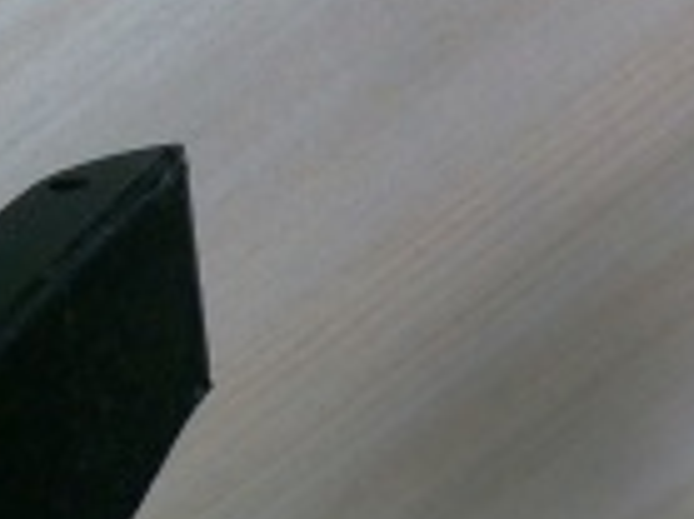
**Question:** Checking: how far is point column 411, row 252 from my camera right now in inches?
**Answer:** ~6.7 inches.

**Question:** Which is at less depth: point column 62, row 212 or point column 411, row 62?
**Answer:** Point column 62, row 212.

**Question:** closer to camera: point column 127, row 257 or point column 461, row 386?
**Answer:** Point column 127, row 257.

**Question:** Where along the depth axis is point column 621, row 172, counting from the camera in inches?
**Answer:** ~6.5 inches.

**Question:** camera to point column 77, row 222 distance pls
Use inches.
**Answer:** ~3.5 inches.

